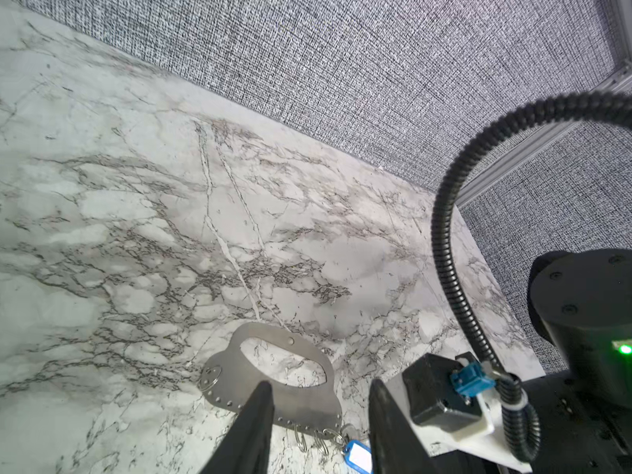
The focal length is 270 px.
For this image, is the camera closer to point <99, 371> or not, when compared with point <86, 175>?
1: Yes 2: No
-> 1
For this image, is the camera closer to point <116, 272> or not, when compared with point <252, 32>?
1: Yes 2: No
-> 1
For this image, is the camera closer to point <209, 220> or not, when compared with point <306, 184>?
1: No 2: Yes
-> 2
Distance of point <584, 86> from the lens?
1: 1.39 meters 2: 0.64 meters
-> 2
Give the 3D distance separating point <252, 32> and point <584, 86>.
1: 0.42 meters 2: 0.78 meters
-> 2
